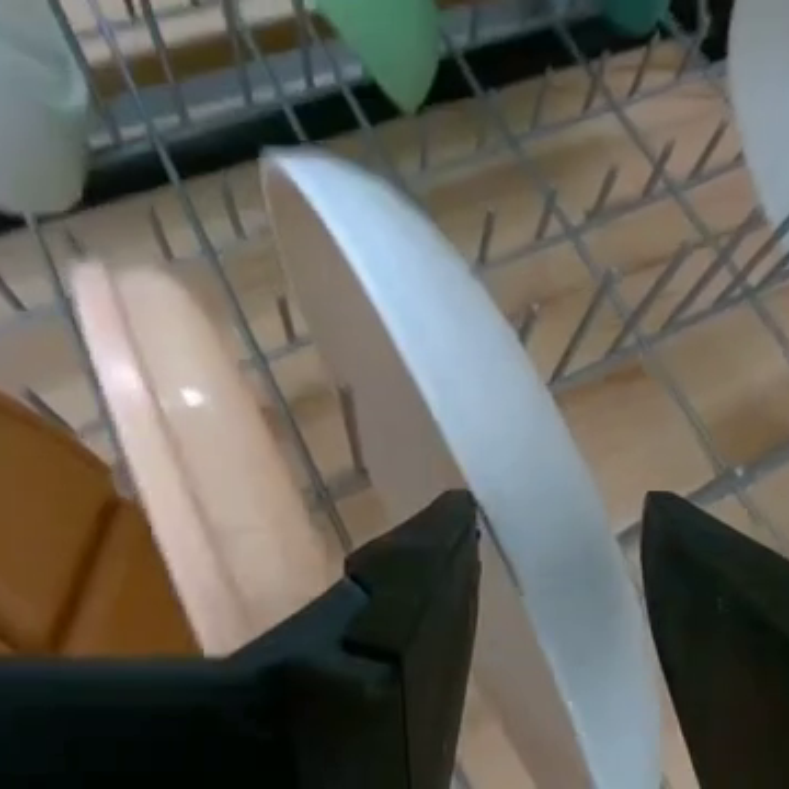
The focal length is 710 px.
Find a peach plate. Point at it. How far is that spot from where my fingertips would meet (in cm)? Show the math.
Where the fingertips would meet: at (538, 525), depth ≈ 11.0 cm
Peach plate: at (183, 459), depth ≈ 12.7 cm
Forward = object depth - fingertip depth = 12.7 - 11.0 = 1.7 cm
Right of the fingertips ≈ -6.2 cm
Down from the fingertips ≈ -0.9 cm
Straight-line distance = √(forward² + right² + down²) = √(1.7² + (-6.2)² + (-0.9)²) = 6.5 cm
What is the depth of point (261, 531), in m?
0.126
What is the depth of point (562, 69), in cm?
41.8
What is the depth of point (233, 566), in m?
0.122
